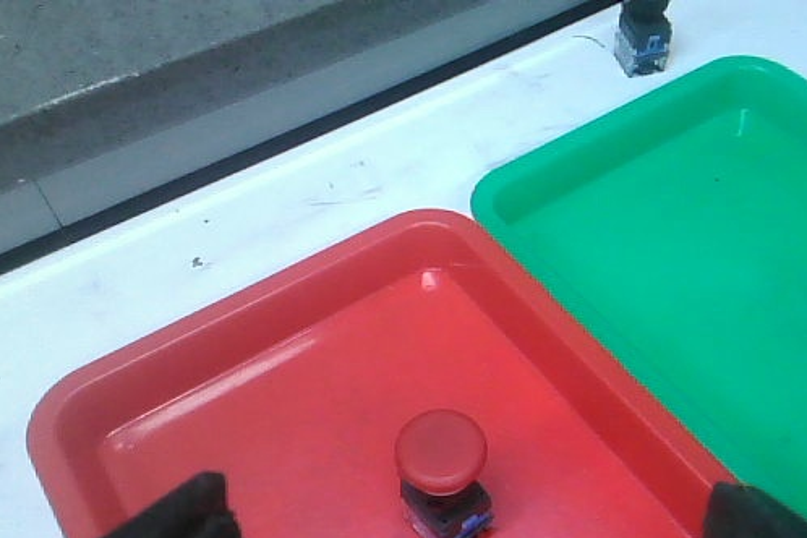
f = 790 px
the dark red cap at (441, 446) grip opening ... 36 millimeters
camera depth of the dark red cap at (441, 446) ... 320 millimeters
